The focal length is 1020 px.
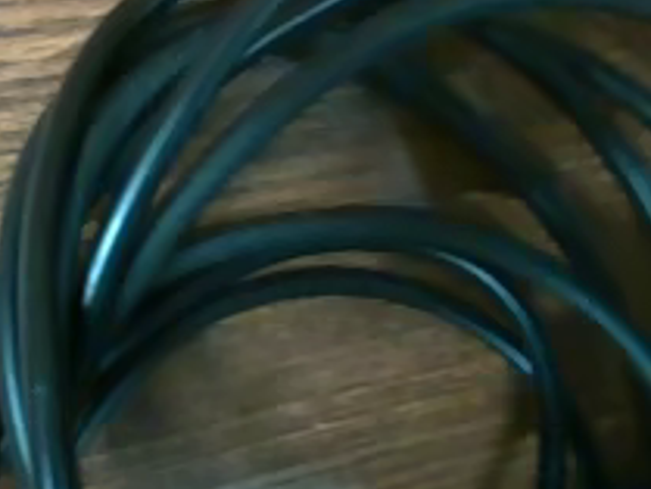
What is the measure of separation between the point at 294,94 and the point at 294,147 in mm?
16

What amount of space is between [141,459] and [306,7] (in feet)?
0.18

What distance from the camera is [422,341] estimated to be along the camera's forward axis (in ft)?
0.44

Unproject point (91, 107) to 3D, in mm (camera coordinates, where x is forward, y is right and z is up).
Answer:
(102, -24, 14)

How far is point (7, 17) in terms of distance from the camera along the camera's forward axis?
0.10 m

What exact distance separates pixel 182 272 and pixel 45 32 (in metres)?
0.03

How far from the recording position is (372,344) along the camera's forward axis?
132mm

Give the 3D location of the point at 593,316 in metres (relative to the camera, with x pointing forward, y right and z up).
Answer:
(0.134, 0.033, -0.009)

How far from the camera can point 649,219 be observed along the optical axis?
5.58 inches

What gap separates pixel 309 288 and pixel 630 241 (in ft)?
0.17

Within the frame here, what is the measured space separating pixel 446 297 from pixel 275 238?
0.03 m

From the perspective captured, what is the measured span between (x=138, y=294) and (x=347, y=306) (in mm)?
32

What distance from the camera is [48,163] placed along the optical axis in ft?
0.32

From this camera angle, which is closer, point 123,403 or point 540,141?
point 123,403

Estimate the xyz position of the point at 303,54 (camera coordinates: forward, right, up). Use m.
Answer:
(0.114, -0.003, 0.021)

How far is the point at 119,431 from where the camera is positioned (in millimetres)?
119

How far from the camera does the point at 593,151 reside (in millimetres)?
139

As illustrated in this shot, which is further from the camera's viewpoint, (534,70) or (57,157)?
(534,70)

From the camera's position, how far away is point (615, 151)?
0.14 m

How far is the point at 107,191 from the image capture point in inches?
4.03
